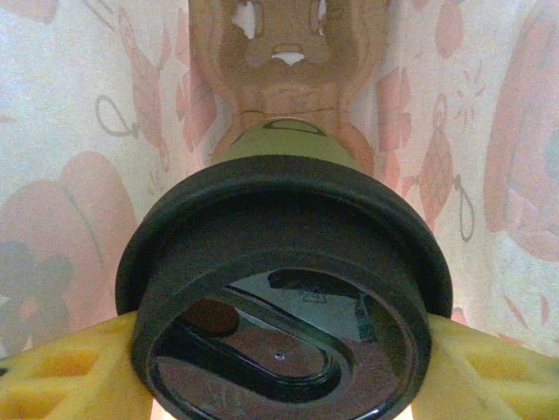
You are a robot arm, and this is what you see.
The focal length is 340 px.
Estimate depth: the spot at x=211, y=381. 8.2 centimeters
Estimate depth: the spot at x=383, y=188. 7.9 centimeters
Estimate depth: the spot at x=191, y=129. 21.3 centimeters
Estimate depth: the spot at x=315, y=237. 6.7 centimeters
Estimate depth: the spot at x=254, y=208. 7.4 centimeters
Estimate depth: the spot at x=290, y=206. 7.4 centimeters
